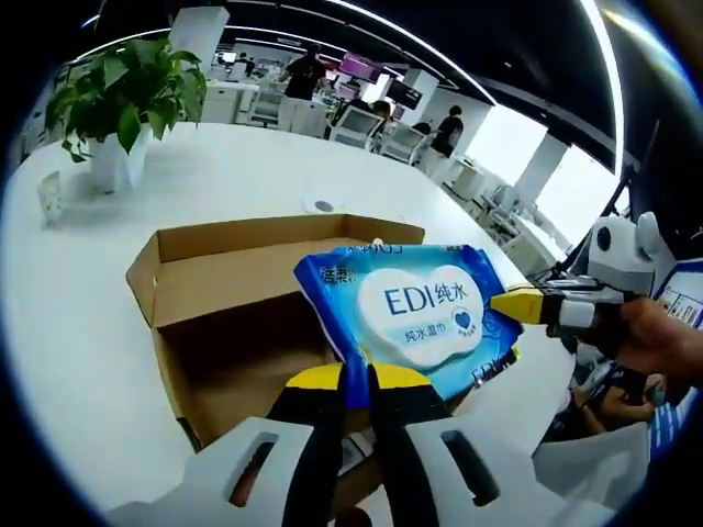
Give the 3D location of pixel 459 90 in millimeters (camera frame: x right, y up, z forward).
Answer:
(2755, 4734, 4668)

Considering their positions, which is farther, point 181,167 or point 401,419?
point 181,167

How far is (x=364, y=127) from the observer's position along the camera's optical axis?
232.9cm

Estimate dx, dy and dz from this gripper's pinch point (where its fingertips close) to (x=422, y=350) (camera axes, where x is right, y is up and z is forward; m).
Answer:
(0.041, -0.004, 0.007)

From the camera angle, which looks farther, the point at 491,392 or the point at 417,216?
the point at 417,216

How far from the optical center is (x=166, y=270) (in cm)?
18.6

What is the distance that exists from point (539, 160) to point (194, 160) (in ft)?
17.942

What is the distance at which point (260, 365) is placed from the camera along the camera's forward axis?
0.200 meters

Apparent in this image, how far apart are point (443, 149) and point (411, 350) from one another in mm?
3678

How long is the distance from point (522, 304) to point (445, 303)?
71 millimetres

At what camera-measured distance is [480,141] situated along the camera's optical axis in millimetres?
4538

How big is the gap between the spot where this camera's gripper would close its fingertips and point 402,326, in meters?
0.032

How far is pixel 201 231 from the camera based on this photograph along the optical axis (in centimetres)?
23.4

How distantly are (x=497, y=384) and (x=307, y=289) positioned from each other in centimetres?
35.3

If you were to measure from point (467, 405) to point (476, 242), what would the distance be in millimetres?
578

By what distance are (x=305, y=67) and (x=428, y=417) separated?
2.882m

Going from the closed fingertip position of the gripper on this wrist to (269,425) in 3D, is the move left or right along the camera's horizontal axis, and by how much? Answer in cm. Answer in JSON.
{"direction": "left", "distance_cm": 2.6}

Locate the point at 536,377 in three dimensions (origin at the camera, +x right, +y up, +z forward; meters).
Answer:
(0.367, -0.239, 0.332)

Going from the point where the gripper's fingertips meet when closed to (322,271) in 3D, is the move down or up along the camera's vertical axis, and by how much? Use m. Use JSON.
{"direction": "up", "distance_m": 0.045}

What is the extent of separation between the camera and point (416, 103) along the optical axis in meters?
3.193

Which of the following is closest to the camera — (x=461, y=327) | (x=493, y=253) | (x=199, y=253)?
(x=461, y=327)

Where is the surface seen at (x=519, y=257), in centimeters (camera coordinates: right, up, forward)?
(177.1, 5.1, 214.8)

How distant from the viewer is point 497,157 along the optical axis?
424.2 centimetres

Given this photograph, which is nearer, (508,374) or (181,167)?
(508,374)

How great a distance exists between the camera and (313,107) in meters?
2.320

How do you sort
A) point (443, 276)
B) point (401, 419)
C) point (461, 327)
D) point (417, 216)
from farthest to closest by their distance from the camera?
point (417, 216)
point (443, 276)
point (461, 327)
point (401, 419)

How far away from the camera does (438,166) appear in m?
3.464
